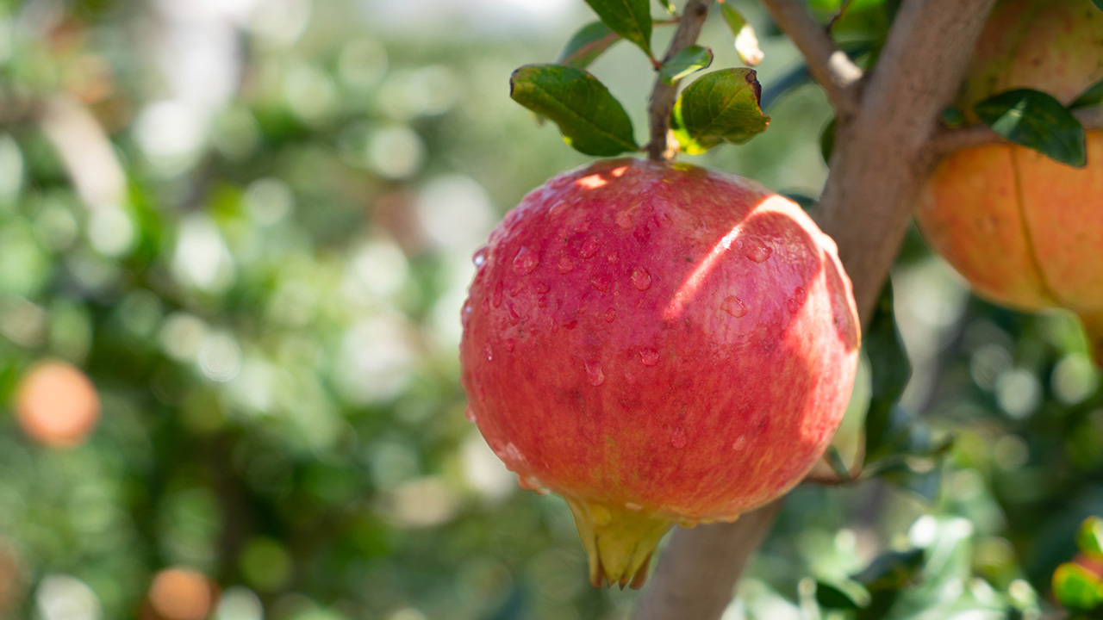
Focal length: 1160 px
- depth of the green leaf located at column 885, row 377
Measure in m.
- 0.326 metres
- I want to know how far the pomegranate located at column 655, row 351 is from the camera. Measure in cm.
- 23.5 centimetres
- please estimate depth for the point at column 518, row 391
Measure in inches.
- 9.7 inches
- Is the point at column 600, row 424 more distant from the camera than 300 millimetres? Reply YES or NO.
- NO
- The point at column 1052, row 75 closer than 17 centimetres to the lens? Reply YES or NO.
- NO
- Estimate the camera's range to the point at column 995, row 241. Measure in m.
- 0.305 metres
